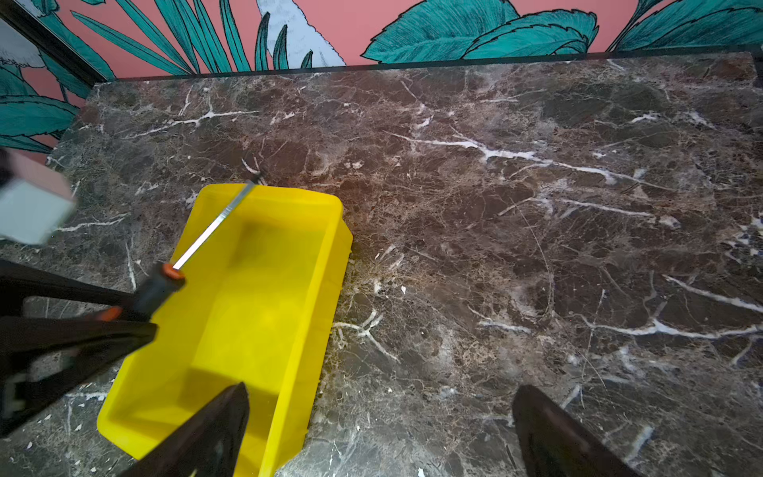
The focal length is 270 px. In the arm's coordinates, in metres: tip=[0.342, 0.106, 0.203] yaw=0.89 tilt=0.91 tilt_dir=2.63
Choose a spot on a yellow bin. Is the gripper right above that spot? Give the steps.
Yellow bin: pixel (244, 326)
Spot straight below the gripper: (416, 381)
Offset right in the picture ≈ -0.194 m
Offset up in the picture ≈ 0.054 m
Picture right, in the arm's axes = (cos(yaw), sin(yaw)) = (cos(0.89), sin(0.89)) = (0.629, 0.777)
Picture up, in the arm's axes = (-sin(yaw), cos(yaw)) = (-0.777, 0.629)
Move = offset right × picture right + offset up × picture up = -0.194 × (0.629, 0.777) + 0.054 × (-0.777, 0.629) = (-0.164, -0.117) m
Goal = tip + move = (0.342, 0.106) + (-0.164, -0.117) = (0.178, -0.011) m
Distance to move = √((-0.164)² + (-0.117)²) = 0.201 m
Lined up (within 0.02 m)? 0.201 ≥ 0.02, so no
